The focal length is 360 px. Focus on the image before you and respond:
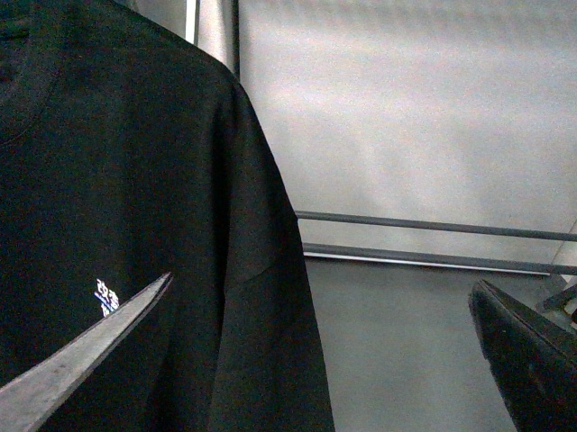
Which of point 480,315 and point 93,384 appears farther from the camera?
point 480,315

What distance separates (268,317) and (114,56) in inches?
7.02

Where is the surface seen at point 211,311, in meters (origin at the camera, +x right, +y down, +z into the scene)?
(-0.049, 0.058, 0.231)

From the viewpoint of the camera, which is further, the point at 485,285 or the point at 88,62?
the point at 88,62

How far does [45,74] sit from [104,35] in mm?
39

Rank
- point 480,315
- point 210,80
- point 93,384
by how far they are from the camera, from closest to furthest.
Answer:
point 93,384 < point 480,315 < point 210,80

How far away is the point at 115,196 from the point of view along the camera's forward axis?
213 millimetres

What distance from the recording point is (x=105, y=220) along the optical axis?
220 millimetres

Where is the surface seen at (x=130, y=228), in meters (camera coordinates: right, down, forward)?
(-0.096, 0.004, 0.219)

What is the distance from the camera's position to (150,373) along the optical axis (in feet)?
0.284

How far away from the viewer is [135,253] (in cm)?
22.4

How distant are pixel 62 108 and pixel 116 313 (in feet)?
0.594

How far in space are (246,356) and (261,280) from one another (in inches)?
2.03

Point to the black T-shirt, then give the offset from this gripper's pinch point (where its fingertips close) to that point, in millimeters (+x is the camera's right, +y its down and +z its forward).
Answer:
(136, 207), offset (-101, -27, 113)

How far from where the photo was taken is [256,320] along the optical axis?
0.739ft

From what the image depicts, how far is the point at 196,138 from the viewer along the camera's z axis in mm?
200

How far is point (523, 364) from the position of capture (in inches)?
3.12

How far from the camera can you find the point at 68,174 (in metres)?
0.216
